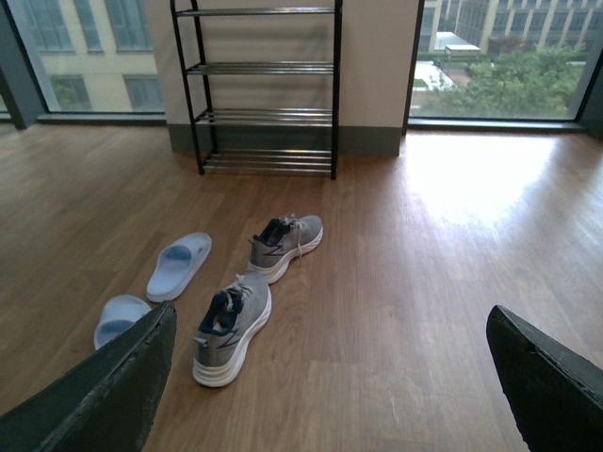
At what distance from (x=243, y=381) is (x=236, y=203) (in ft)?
2.19

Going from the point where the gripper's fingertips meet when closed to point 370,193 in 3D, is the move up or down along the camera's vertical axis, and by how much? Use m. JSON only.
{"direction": "up", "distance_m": 0.148}

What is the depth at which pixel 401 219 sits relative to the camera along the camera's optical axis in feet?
3.69

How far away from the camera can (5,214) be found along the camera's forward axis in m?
1.19

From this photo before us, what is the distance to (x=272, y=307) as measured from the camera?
82.0 cm

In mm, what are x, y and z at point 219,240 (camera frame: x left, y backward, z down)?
(229, -1043, 28)

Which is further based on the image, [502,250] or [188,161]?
[188,161]

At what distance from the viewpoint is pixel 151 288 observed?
829 mm

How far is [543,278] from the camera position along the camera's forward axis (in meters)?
0.89

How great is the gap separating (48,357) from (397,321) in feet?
2.28

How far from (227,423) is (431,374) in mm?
366

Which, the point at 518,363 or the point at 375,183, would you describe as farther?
the point at 375,183

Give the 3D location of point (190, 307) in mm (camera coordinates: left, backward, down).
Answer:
(244, -825, 170)

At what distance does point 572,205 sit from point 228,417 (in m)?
1.20

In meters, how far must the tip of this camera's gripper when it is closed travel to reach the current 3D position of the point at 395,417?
0.60

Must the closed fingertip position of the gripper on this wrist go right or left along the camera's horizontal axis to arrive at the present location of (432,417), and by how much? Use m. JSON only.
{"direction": "right", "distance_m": 0.207}

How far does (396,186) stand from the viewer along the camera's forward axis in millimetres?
1324

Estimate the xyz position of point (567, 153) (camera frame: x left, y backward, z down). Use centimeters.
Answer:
(-113.6, -158.7, -33.1)

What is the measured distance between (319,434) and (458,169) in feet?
3.85

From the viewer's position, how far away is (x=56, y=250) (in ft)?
3.32

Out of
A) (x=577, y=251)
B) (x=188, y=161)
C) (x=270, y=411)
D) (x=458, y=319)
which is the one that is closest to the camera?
(x=270, y=411)

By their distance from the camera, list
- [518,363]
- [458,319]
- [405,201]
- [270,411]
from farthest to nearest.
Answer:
[405,201] → [458,319] → [270,411] → [518,363]

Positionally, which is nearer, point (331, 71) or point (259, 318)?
point (259, 318)

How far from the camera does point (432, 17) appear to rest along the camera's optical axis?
1791 mm

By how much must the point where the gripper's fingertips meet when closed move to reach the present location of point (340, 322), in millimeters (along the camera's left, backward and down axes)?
(-73, -684, 170)

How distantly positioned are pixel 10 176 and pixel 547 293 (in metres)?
1.83

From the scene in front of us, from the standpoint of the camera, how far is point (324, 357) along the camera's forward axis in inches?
28.07
